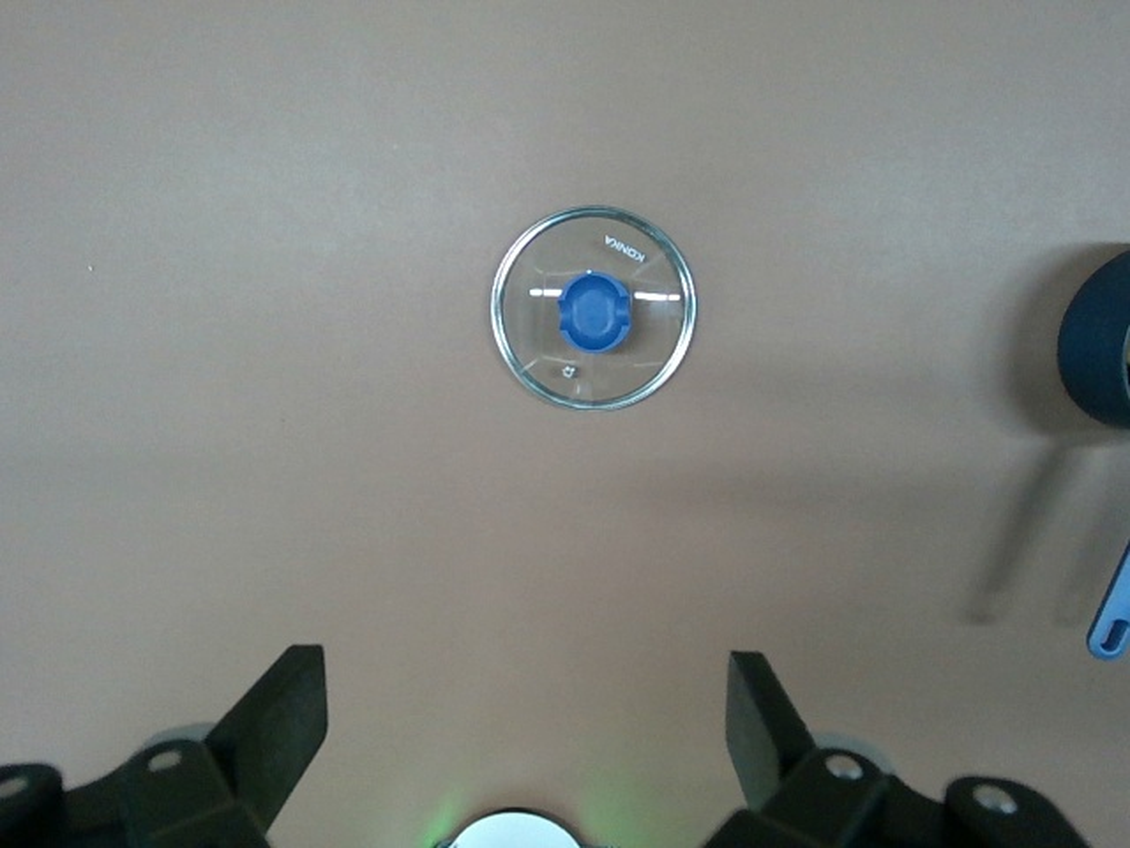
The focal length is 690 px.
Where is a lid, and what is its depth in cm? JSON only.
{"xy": [595, 310], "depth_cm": 53.0}
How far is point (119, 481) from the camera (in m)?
0.629
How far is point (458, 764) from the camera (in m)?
0.686
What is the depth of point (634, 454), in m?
0.614
